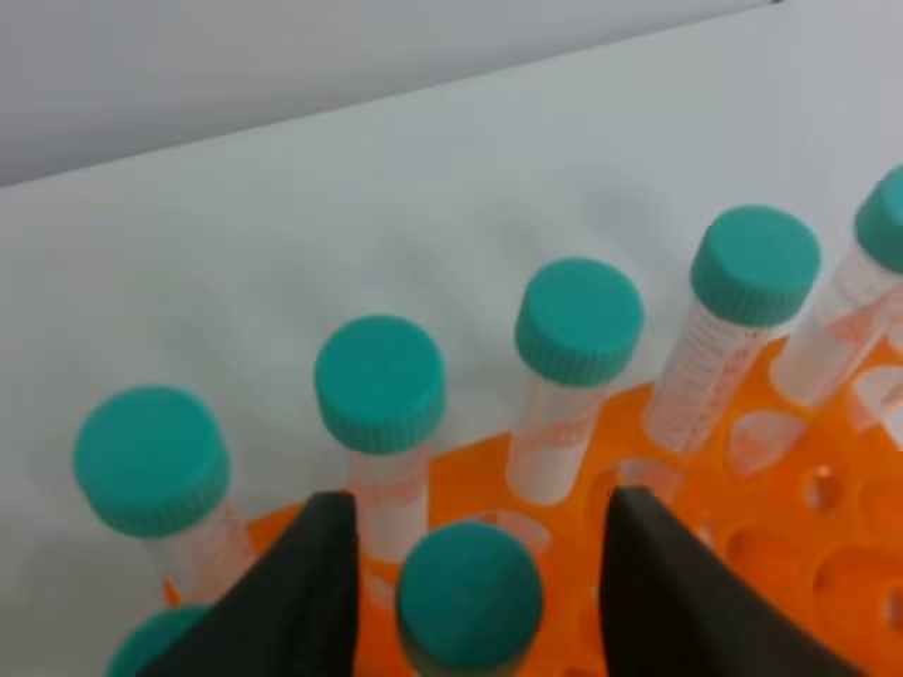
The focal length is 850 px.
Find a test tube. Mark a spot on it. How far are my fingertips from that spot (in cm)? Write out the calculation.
Where the fingertips would meet: pixel (483, 552), depth ≈ 12.4 cm
Test tube: pixel (470, 610), depth ≈ 10.6 cm
Ahead = object depth − fingertip depth = 10.6 − 12.4 = -1.8 cm
Right of the fingertips ≈ -0.2 cm
Down from the fingertips ≈ 0.3 cm
Total distance = √(ahead² + right² + down²) = √((-1.8)² + (-0.2)² + 0.3²) = 1.8 cm
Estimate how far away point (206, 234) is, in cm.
28.9
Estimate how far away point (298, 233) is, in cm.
29.2
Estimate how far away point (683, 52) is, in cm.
35.3
